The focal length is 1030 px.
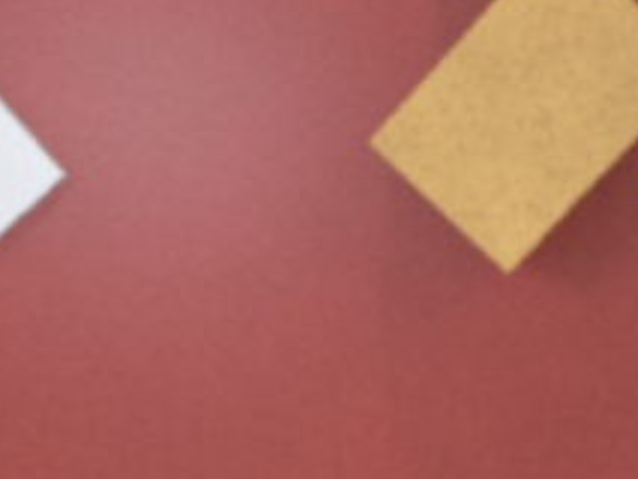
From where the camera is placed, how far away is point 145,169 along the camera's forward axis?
418mm

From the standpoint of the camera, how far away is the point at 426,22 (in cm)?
39.2

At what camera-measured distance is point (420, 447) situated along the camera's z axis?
0.401 meters

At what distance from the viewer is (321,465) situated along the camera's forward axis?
40.9 cm

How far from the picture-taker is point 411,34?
0.394 metres
